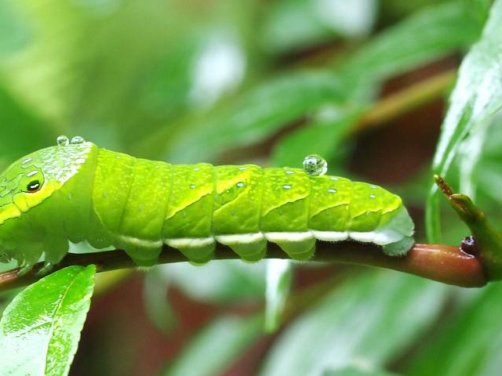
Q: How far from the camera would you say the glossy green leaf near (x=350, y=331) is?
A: 15.1cm
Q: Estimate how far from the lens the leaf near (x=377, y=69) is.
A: 12.7cm
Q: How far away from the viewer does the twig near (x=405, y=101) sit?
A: 14.5cm
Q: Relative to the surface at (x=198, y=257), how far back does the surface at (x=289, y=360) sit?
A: 5.9cm
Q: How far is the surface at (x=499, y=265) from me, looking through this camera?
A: 8.6cm
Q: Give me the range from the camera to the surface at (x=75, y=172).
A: 9.5cm
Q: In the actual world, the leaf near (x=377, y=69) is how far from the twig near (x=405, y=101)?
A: 1.9cm
